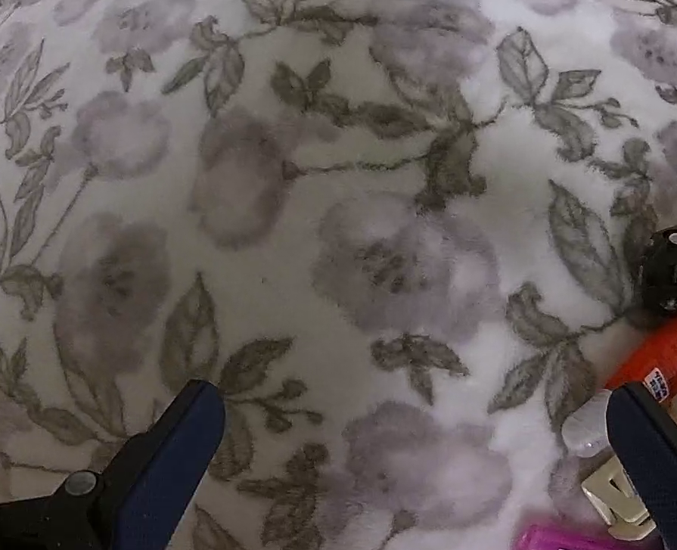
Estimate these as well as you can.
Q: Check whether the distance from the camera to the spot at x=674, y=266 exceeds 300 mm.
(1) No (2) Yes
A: 1
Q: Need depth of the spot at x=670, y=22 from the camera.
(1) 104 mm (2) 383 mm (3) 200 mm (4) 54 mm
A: 3
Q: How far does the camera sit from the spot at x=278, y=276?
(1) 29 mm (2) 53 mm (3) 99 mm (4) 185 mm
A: 4
